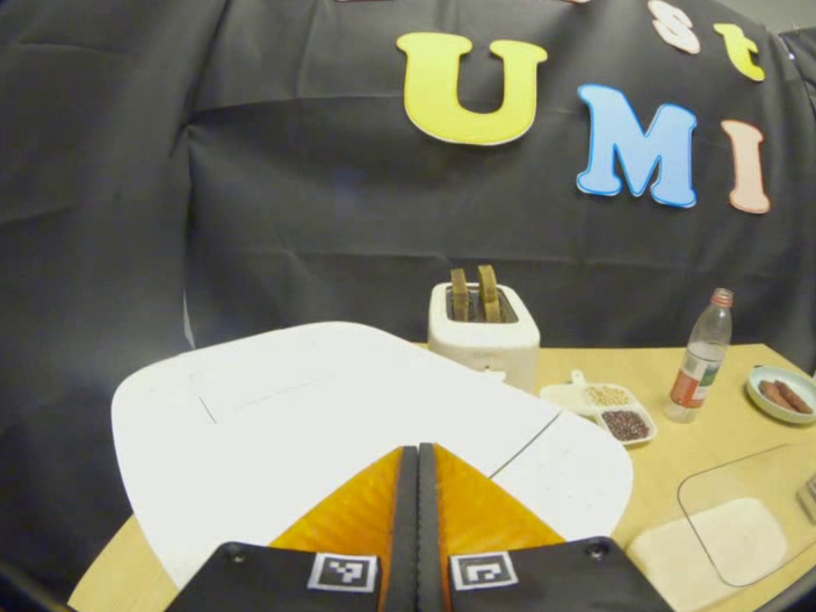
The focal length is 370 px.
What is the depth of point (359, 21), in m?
0.65
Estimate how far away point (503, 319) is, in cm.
48.8
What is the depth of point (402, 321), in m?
0.82
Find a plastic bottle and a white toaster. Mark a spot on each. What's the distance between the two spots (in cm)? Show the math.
Plastic bottle: pixel (701, 353), depth ≈ 41.2 cm
White toaster: pixel (484, 329), depth ≈ 43.5 cm
Gap in the image plane ≈ 33.8 cm
Depth gap = 43.5 − 41.2 = 2.3 cm
Distance = √(gap in the image plane² + depth gap²) = √(33.8² + 2.3²) = 33.9 cm
